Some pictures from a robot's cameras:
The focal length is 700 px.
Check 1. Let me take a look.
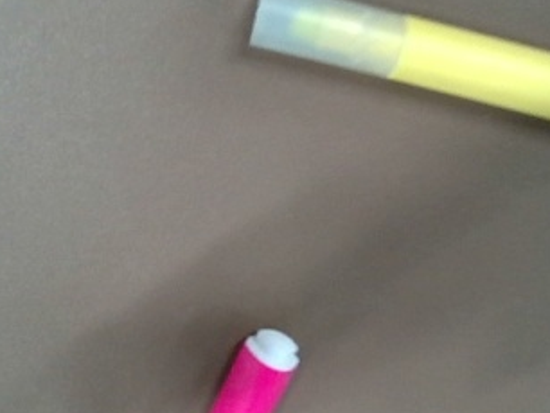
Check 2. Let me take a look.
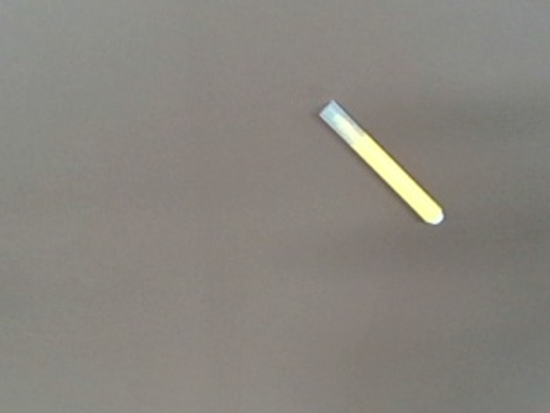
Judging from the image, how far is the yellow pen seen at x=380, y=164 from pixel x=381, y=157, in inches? Around 0.2in.
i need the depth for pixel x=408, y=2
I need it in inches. Somewhere near 20.5in.
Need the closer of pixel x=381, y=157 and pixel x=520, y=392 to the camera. Pixel x=381, y=157, I think.
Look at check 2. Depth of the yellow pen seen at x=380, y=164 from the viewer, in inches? Around 21.5in.
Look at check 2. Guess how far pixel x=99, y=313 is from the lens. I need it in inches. Roughly 22.9in.
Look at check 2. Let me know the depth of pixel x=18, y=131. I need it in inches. I'd estimate 20.9in.
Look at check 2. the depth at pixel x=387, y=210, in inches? Close to 22.5in.
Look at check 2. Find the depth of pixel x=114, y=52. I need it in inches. It's roughly 20.4in from the lens.
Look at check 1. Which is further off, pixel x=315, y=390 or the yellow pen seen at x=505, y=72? That's pixel x=315, y=390.
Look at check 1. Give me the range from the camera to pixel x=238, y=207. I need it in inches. Maybe 7.3in.
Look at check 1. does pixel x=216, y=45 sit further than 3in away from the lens yes
